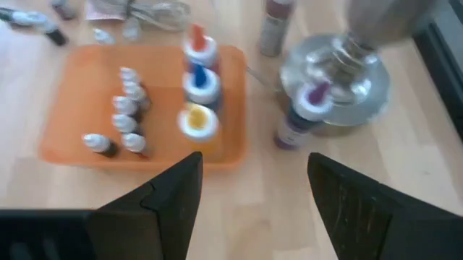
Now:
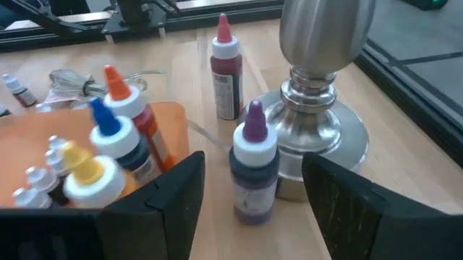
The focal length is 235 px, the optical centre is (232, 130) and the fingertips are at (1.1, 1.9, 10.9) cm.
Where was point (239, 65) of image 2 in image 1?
[291, 9]
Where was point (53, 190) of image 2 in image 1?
[134, 113]
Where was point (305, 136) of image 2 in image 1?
[339, 89]
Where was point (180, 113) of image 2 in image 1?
[239, 57]
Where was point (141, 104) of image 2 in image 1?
[215, 54]
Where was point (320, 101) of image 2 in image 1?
[362, 66]
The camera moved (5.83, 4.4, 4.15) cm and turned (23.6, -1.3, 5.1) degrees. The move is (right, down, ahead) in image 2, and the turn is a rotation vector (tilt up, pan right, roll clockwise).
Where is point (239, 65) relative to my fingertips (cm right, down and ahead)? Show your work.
In image 1: (291, 9)
Lens distortion: small
With the camera's turn undone = (291, 9) rotated by (-23.6, 1.3, -5.1) degrees = (284, 110)
Shift in x = 284 − 239 = 45 px
Pixels from centre = 284 − 232 = 52 px
Depth = (focal length × move right − pixels from centre × move ahead) / shift = (235 × 5.83 − 52 × 4.15) / 45 = (1370.05 − 215.8) / 45 = 1154.25 / 45 = 25.6 cm
Right of the camera = (x − centre x) × depth / focal length = (239 − 232) × 25.6 / 235 = 0.8 cm
Down from the camera = (y − centre y) × depth / focal length = (65 − 130) × 25.6 / 235 = -7.1 cm
Offset = (right, down, depth) − fingertips = (0.8, -7.1, 25.6) − (1.1, 1.9, 10.9) = (-0.3, -9.0, 14.7) cm
Would the fingertips close on that exact spot? no
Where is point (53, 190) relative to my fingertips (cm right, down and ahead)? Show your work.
In image 1: (134, 113)
Lens distortion: small
With the camera's turn undone = (134, 113) rotated by (-23.6, 1.3, -5.1) degrees = (137, 222)
Shift in x = 137 − 53 = 84 px
Pixels from centre = 137 − 232 = -95 px
Depth = (focal length × move right − pixels from centre × move ahead) / shift = (235 × 5.83 − (-95) × 4.15) / 84 = (1370.05 − (-394.25)) / 84 = 1764.3 / 84 = 21.0 cm
Right of the camera ≈ -16.2 cm
Down from the camera ≈ 5.4 cm
Offset = (right, down, depth) − fingertips = (-16.2, 5.4, 21.0) − (1.1, 1.9, 10.9) = (-17.3, 3.5, 10.1) cm
Would the fingertips close on that exact spot? no
